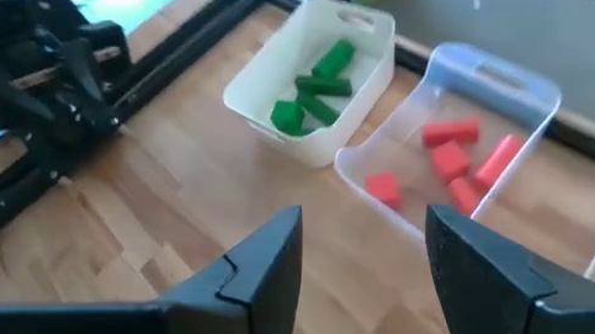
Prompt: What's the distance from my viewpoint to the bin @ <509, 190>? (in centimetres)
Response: 40.2 centimetres, roughly.

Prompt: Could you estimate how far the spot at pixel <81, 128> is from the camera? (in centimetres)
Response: It's about 59.7 centimetres away.

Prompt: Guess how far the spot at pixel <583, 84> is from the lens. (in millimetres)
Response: 1380 millimetres.

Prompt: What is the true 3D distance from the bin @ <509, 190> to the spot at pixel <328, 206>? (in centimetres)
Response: About 19.5 centimetres apart.

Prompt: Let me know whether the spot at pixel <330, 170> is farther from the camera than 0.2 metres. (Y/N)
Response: Y

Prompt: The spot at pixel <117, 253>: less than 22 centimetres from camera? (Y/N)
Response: N

